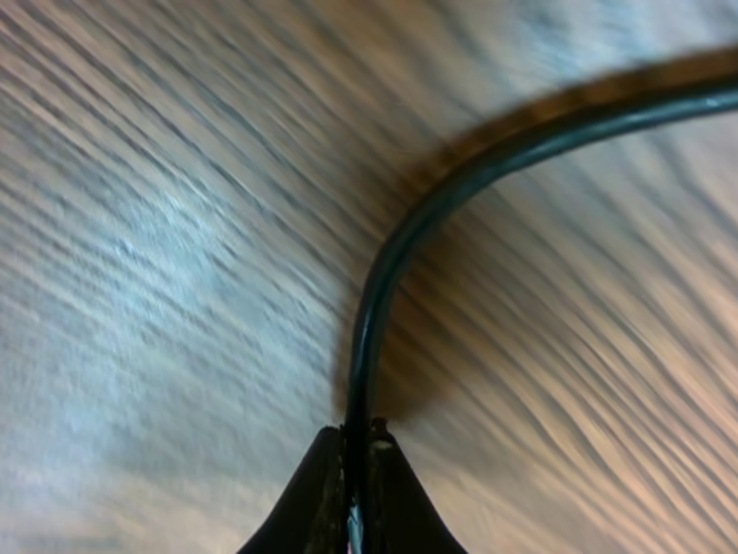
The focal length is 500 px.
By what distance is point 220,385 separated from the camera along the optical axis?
0.322 feet

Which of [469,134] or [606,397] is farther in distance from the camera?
[606,397]

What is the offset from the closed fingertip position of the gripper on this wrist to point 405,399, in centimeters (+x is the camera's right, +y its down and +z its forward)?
(0.9, -1.0, 0.2)

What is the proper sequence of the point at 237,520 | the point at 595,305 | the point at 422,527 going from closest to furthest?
the point at 422,527 → the point at 595,305 → the point at 237,520

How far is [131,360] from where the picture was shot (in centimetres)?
9.6

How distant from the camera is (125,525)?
0.412 feet

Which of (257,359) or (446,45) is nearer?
(446,45)

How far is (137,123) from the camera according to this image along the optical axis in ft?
0.237

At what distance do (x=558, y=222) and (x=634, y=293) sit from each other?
0.76 inches

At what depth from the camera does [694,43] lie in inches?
2.49

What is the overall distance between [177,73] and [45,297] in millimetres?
50

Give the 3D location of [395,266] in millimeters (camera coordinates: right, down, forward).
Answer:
(4, -2, 81)

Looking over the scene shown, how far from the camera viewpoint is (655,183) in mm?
73

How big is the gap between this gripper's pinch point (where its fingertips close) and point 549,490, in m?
0.046

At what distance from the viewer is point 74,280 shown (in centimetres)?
8.7

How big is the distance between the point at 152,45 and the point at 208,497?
9.8cm

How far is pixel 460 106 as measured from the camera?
0.069m

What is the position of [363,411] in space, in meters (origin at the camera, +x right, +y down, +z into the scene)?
(-0.001, 0.025, 0.093)

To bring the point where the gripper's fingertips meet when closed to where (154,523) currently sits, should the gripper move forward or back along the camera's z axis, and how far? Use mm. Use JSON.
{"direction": "forward", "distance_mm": 29}

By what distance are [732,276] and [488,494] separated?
66 mm

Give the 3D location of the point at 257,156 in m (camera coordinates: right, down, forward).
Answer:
(-0.017, -0.018, 0.074)

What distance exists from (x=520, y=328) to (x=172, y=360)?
65 millimetres

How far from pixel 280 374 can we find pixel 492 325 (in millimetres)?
41

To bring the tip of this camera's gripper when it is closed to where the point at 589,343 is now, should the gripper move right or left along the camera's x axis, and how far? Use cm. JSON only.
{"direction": "right", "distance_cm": 4.1}

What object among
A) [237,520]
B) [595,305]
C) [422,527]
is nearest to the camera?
[422,527]

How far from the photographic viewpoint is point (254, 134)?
2.84 inches

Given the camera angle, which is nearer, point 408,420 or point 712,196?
point 712,196
